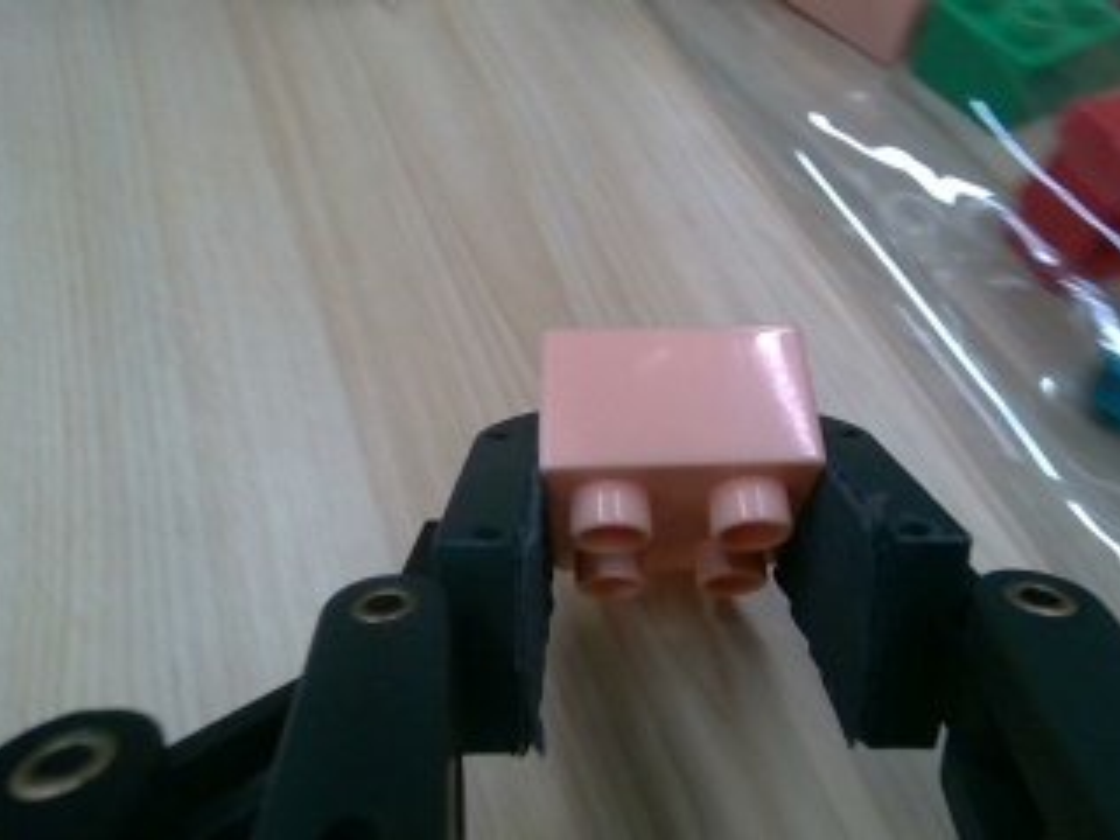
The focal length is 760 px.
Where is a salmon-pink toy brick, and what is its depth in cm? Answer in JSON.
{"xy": [680, 432], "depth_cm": 8.3}
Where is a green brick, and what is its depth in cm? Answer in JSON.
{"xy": [1016, 54], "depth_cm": 16.6}
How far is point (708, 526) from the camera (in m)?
0.09
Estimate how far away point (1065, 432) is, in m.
0.14
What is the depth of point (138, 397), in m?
0.14
